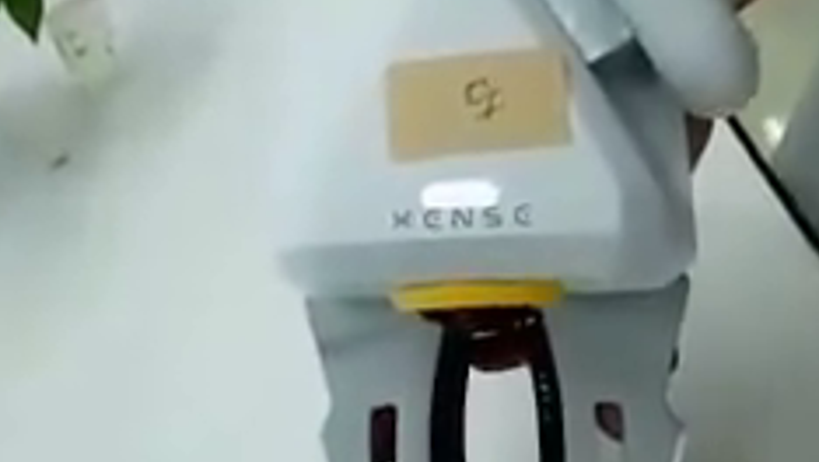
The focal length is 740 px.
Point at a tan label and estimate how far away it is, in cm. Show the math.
Pixel: (505, 99)
Endpoints: (389, 112), (567, 95)
Apparent size = sqrt((567 - 389)^2 + (112 - 95)^2) = 179 px
True size ≈ 2.5 cm
Distance from the camera = focal length * true size / apparent size = 740 * 2.5 / 179 = 10.3 cm
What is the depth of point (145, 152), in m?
0.509
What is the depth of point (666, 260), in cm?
12.0
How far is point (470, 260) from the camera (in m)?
0.101
